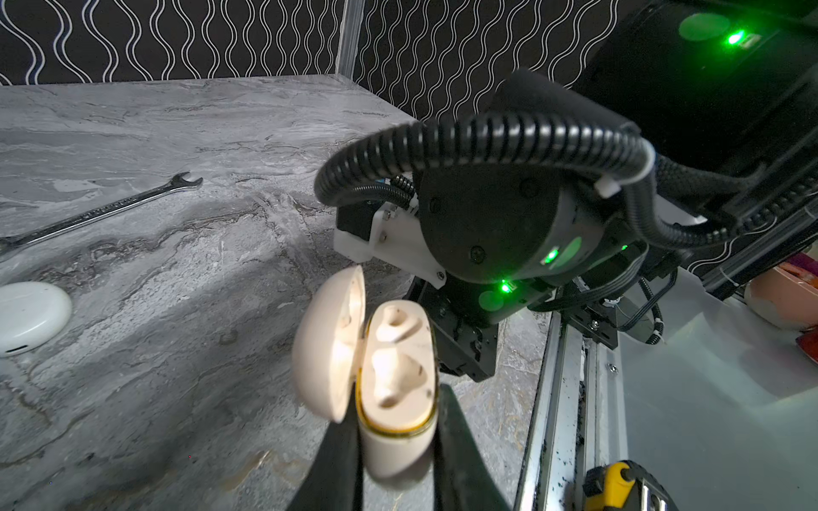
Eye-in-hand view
1. What gripper opening do I need for the lid at x=328, y=336? Roughly is fine.
roughly 2 centimeters
2. Report the depth value at the cream charging case at x=398, y=400. Roughly is fine.
Approximately 7 centimeters.
